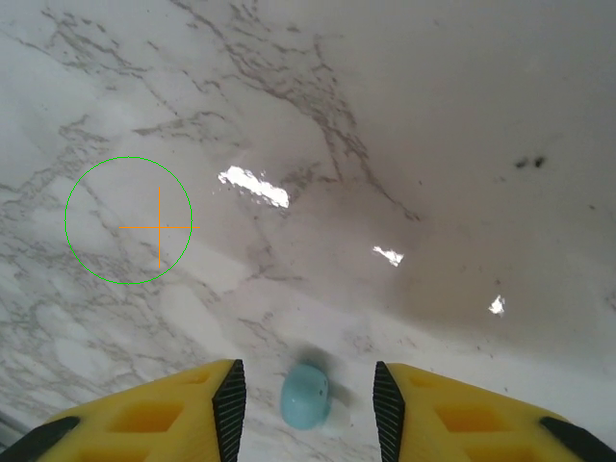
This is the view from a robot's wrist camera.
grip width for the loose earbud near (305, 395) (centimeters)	1.5
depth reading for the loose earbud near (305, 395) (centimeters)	11.3
